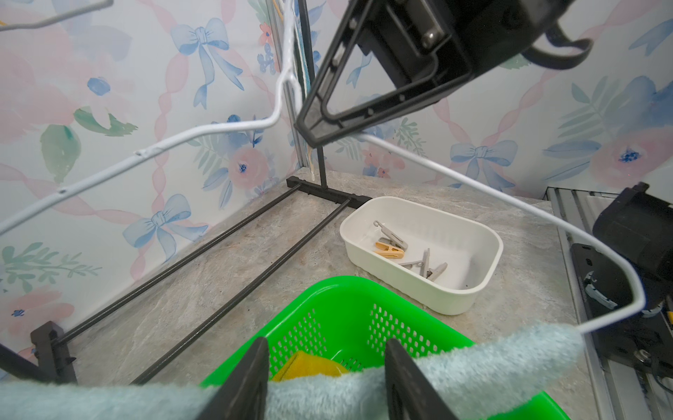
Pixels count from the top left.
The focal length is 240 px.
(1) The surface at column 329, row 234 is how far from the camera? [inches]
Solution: ~20.9 in
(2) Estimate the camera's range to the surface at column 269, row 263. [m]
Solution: ~0.482 m
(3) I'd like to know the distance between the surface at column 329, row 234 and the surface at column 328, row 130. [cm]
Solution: ~42.5 cm
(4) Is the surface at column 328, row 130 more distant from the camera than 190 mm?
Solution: no
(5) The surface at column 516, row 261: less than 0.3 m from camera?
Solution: no
